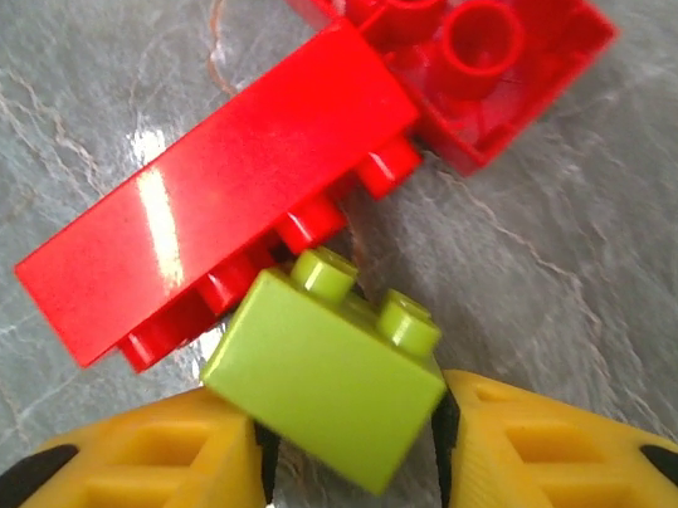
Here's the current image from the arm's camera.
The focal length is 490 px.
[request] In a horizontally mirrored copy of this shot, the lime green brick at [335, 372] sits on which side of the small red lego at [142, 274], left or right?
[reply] Left.
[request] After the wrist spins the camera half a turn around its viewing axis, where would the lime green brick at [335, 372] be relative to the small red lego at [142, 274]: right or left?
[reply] Left.
